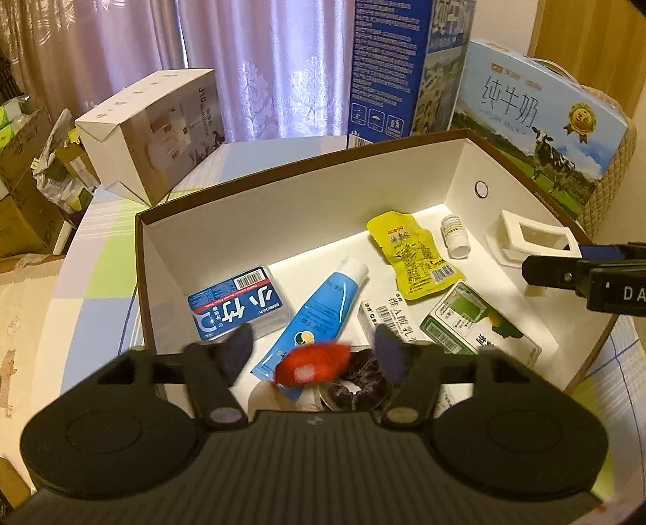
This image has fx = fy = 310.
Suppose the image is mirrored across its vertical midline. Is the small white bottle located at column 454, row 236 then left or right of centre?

left

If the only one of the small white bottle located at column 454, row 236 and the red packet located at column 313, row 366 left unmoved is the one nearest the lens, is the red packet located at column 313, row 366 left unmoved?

yes

